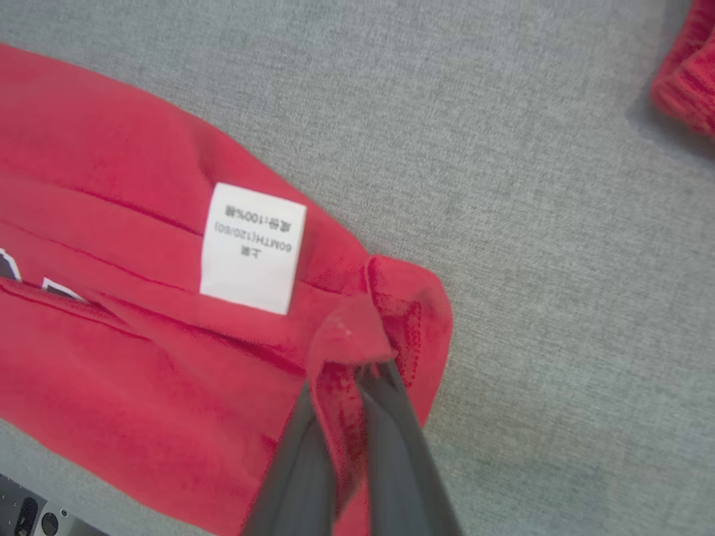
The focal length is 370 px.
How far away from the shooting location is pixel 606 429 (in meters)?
0.122

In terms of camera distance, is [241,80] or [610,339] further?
[241,80]

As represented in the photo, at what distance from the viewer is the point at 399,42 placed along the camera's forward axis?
0.464 feet

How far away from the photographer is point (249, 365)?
0.419 ft

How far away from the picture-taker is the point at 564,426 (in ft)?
0.406

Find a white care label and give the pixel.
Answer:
(252, 249)

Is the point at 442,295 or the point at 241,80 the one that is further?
the point at 241,80

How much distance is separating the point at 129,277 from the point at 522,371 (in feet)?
0.480

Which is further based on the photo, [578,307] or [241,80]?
[241,80]

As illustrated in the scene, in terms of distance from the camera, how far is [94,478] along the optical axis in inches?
5.57

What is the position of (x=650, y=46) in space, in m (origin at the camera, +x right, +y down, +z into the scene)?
(0.102, -0.077, 0.133)

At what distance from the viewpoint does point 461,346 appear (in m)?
0.129

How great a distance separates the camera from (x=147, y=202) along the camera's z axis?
0.444 feet

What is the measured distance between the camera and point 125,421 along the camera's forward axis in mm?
133

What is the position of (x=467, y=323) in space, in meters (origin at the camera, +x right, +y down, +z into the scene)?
(0.038, 0.020, 0.129)

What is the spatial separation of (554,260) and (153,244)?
0.142 meters

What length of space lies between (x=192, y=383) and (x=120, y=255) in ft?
0.181

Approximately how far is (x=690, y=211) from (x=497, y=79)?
79 mm
